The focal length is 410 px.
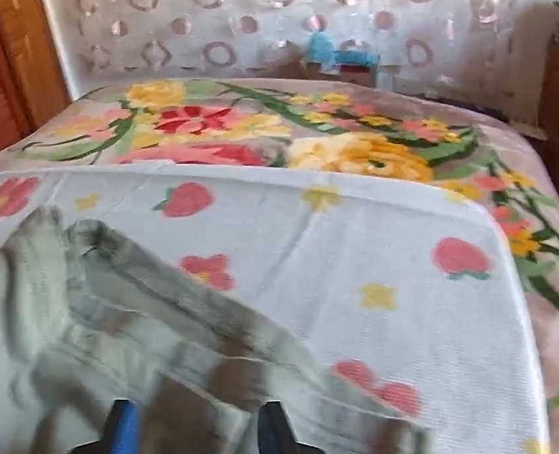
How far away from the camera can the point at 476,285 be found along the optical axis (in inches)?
6.92

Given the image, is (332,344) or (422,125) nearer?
(332,344)

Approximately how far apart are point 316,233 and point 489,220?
102 millimetres

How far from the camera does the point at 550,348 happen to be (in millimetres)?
423

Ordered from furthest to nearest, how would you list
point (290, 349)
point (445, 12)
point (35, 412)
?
point (445, 12)
point (290, 349)
point (35, 412)

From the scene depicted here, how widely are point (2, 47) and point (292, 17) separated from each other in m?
1.157

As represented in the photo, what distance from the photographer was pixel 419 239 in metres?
0.200

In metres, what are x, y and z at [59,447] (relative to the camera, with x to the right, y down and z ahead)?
(-0.067, 0.067, 0.104)

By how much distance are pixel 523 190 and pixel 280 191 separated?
2.415ft

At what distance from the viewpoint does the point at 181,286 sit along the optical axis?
0.169 metres

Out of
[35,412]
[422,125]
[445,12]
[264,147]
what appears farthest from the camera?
[445,12]

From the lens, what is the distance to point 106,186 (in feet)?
0.815

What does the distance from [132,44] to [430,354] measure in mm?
2060

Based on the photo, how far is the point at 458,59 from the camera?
5.281ft

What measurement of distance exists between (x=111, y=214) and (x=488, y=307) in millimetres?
197

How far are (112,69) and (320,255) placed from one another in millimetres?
2077

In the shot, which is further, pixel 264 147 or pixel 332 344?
pixel 264 147

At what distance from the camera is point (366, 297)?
0.170 metres

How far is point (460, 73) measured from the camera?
1.642 metres

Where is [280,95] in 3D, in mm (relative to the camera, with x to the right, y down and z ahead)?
(15, -365, 1127)

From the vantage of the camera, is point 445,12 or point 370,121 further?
point 445,12

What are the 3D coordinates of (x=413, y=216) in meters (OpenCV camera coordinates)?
(0.070, -0.008, 0.214)

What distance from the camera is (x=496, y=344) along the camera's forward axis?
150 mm
